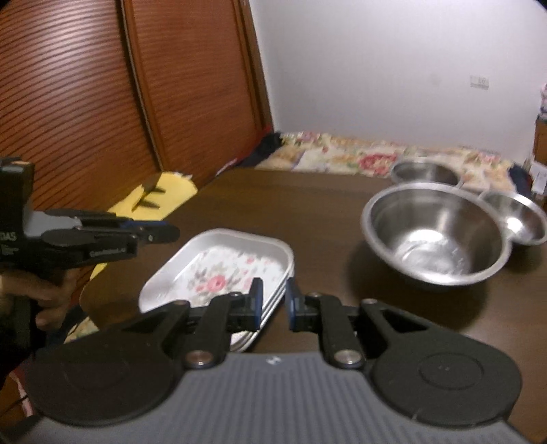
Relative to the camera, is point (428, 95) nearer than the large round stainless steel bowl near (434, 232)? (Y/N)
N
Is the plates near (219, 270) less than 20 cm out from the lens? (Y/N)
N
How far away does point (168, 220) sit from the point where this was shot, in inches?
approximately 19 in
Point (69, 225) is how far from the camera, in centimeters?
approximately 17 cm
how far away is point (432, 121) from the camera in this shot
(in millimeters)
approximately 1692 mm
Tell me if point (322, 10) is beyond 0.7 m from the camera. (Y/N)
Y
